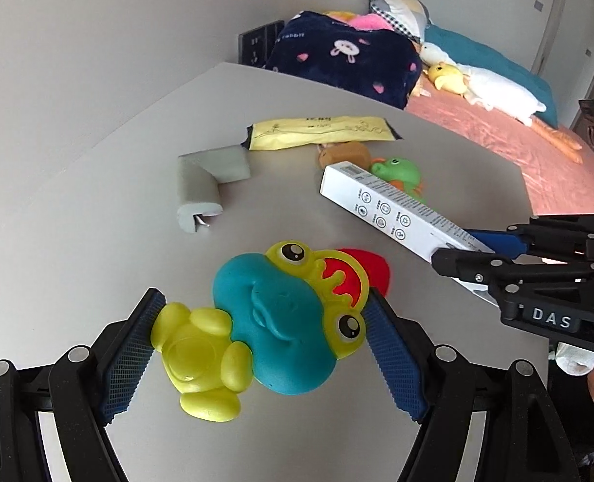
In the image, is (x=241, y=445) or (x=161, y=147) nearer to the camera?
(x=241, y=445)

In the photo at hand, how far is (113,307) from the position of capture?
0.17m

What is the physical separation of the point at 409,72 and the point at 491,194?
0.30 metres

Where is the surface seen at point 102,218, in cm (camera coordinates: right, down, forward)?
(-15.5, -1.6, 20.4)

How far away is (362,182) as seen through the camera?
206 millimetres

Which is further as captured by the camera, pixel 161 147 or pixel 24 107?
pixel 161 147

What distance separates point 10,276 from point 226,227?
0.19m

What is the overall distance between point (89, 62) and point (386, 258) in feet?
1.04

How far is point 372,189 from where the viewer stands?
20.1 cm

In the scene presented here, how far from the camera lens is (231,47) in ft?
1.31

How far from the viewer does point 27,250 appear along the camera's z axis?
176mm

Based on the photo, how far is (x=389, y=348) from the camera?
0.301 ft

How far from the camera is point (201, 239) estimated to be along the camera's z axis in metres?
0.20

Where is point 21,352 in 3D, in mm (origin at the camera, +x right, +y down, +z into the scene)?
(-187, 83, 131)

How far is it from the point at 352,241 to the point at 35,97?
0.29m

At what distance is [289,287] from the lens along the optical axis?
10.0 cm

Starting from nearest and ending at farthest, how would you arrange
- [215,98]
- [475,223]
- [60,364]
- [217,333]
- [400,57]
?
1. [60,364]
2. [217,333]
3. [475,223]
4. [215,98]
5. [400,57]
